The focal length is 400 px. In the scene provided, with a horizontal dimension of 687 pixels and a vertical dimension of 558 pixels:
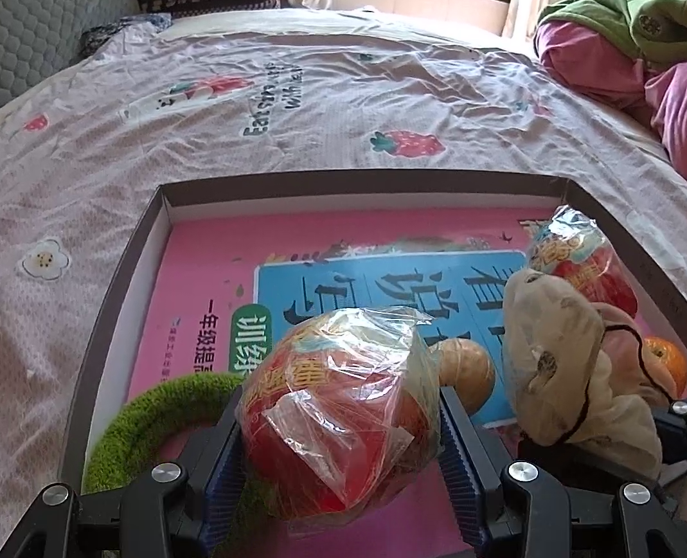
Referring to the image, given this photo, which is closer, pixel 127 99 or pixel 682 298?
pixel 682 298

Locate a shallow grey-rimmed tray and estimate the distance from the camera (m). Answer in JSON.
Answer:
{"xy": [356, 180], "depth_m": 0.256}

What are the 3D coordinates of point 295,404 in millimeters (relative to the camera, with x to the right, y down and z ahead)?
(-10, 27, 81)

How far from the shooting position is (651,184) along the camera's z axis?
1.167 feet

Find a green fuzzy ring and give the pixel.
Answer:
(144, 418)

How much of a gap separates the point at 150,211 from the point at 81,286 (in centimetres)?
6.2

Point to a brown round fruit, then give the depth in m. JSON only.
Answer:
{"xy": [468, 373], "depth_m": 0.138}

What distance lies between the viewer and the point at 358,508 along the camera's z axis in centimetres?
7.2

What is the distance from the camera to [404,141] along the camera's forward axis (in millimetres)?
363

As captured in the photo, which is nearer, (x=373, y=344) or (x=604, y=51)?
(x=373, y=344)

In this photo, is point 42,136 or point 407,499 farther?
point 42,136

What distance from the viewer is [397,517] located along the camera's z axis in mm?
122

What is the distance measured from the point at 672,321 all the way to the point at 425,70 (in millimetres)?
495

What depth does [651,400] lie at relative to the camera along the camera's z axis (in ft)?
0.354

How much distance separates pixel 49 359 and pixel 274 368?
150 millimetres

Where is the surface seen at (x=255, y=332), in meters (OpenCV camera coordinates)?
(-0.042, 0.025, 0.186)

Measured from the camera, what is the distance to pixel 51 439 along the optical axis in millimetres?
131

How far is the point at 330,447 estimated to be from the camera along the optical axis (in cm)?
7.4

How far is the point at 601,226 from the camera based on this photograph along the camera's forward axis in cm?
24.1

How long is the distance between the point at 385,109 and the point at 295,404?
0.404 m
